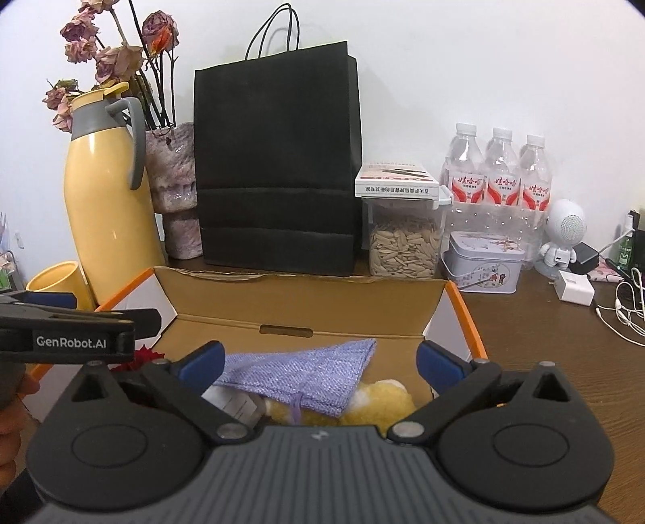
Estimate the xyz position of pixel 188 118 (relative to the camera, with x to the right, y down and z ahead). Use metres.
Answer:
(-0.263, -0.297, 0.497)

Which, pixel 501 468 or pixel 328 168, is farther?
pixel 328 168

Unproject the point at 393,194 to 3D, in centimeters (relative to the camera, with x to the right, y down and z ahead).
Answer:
(8.2, -8.6, 32.8)

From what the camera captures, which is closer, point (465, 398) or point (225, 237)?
point (465, 398)

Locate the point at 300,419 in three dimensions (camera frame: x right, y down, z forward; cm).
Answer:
(-1.2, 8.6, 15.8)

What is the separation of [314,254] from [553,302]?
0.365 metres

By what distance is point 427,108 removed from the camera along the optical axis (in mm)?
409

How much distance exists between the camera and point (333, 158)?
0.370 metres

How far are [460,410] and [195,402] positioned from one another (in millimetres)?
66

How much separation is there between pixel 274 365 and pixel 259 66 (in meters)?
0.387

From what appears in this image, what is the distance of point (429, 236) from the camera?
1.245 ft

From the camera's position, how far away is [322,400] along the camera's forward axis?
6.36 inches

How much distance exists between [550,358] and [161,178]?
0.595 meters

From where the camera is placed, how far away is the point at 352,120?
1.157 ft

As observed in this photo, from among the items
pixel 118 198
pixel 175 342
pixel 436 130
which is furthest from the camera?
pixel 436 130

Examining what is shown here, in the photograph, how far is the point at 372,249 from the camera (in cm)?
41.3

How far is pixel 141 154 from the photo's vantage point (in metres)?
0.312

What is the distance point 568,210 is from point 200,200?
603 mm

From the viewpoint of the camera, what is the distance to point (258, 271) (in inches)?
18.32

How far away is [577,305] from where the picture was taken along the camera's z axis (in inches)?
12.67

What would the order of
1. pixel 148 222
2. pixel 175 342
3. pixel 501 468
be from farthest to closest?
1. pixel 148 222
2. pixel 175 342
3. pixel 501 468

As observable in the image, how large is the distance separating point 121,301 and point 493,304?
1.448ft

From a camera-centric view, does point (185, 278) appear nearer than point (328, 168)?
Yes
